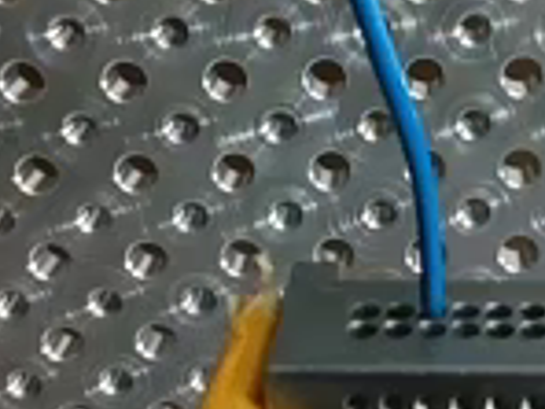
What is the depth value of the surface at (112,119)? Answer in m. 0.233
Answer this for the image: the surface at (314,23) closer to the camera than the surface at (197,396)? Yes.
The surface at (366,200) is how far from the camera? Answer in m. 0.234
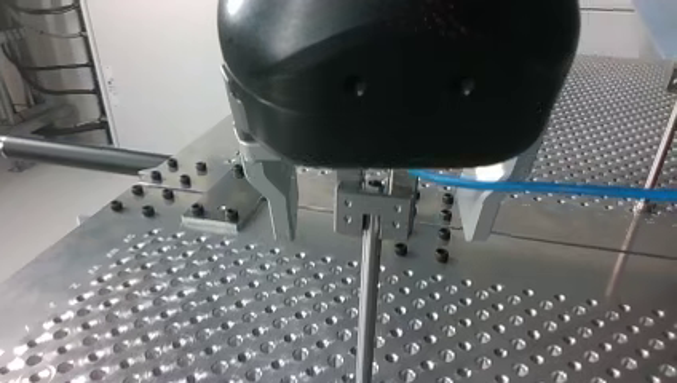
What is the depth value of the surface at (101,348)? Answer in m. 0.277
Answer this for the image: the surface at (660,267) closer to the camera than the surface at (586,104)? Yes.
The surface at (511,224) is how far from the camera? Answer in m. 0.401
